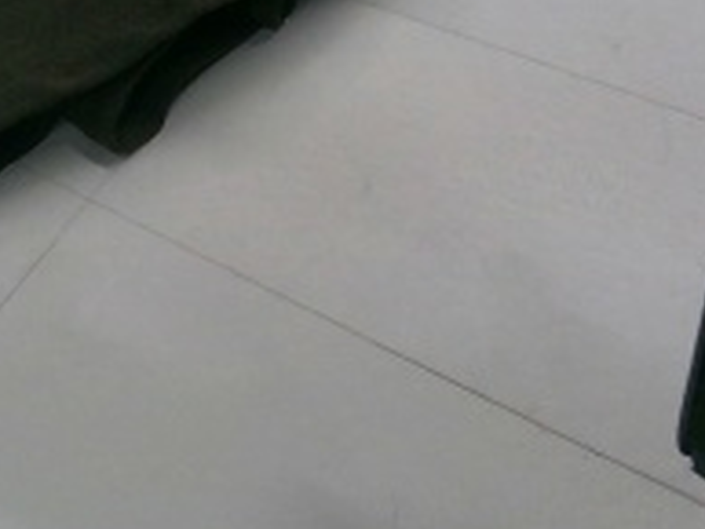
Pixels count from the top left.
Work out how far point (x=162, y=468) is from the camera's viewpoint. Tell me briefly.
From the lens, point (x=162, y=468) is about 6.0 inches away.
Distance of point (x=593, y=198) from the lens? Tell me briefly.
In camera coordinates, point (x=593, y=198) has a depth of 7.6 inches.
Estimate the camera's range to point (x=23, y=439). Tell me briefly.
The distance between the lens and point (x=23, y=439) is 6.0 inches.
12 inches — is point (x=330, y=443) closer than that to the camera? Reply YES or NO.
YES
